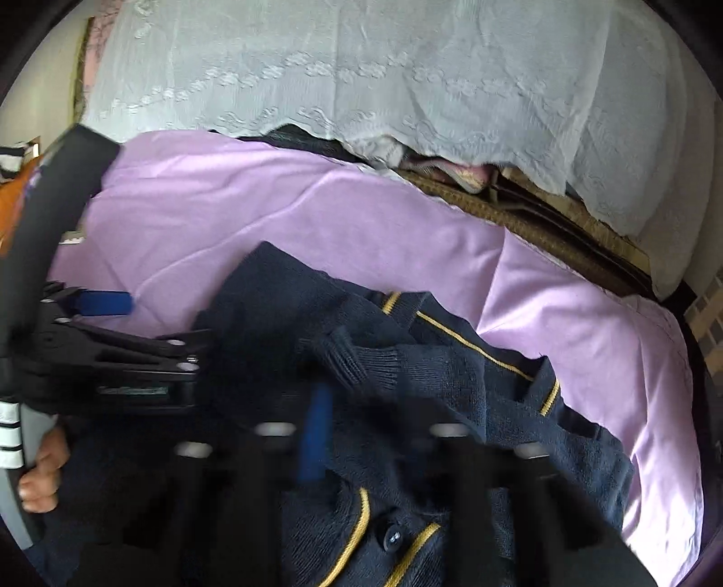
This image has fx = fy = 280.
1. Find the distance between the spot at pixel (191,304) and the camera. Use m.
0.179m.
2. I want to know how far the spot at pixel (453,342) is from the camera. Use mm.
I'd estimate 204mm.
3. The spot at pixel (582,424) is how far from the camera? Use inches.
The depth is 6.1in.
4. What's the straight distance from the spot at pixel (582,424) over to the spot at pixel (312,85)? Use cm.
Close to 65.2cm.
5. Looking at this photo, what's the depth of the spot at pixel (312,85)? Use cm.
It's roughly 41.3cm from the lens.
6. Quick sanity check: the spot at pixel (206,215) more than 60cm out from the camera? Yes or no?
no
